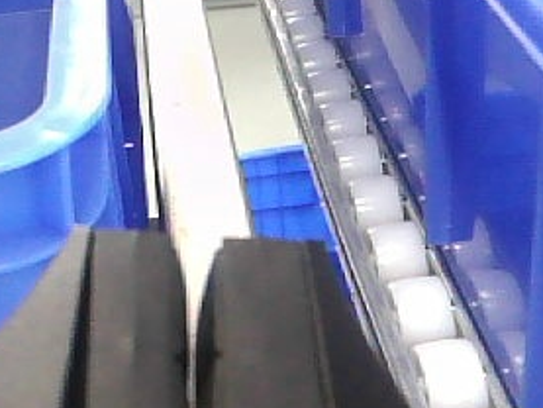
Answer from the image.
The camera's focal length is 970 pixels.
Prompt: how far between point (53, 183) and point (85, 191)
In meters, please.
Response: They're about 0.014 meters apart.

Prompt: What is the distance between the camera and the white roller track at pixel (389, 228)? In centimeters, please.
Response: The white roller track at pixel (389, 228) sits about 43.9 centimeters away.

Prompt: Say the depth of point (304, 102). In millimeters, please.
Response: About 556 millimeters from the camera.

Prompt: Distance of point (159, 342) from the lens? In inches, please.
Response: Its depth is about 3.9 inches.

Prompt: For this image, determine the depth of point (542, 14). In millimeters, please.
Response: Maybe 227 millimeters.

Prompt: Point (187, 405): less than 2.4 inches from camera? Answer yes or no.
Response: No

